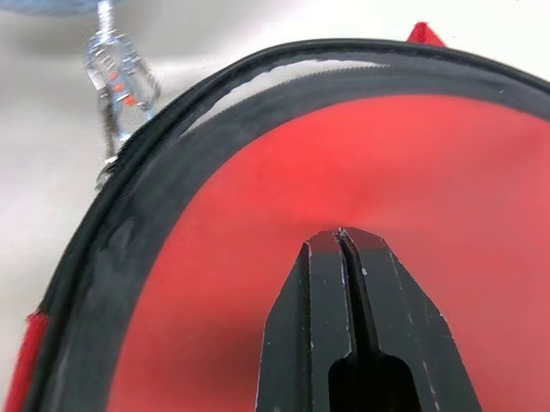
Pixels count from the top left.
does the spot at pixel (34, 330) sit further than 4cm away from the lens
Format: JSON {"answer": true}
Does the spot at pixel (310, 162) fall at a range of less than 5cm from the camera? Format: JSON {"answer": false}
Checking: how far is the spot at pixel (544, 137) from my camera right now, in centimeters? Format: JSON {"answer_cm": 12.1}
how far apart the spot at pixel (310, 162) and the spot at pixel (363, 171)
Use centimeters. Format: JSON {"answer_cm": 1.5}
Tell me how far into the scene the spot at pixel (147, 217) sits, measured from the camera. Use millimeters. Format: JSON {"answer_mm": 107}
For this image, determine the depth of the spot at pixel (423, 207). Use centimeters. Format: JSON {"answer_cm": 11.1}
